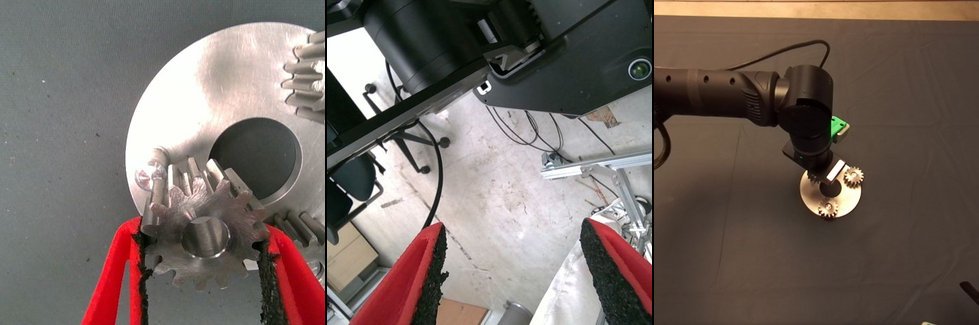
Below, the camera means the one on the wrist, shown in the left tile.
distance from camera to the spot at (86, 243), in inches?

6.4 in

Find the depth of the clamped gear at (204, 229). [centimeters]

9.1 cm

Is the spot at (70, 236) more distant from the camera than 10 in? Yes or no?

no

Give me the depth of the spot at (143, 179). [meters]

0.135 m

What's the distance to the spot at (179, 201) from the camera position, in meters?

0.080 m

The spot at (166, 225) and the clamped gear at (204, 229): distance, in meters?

0.017 m

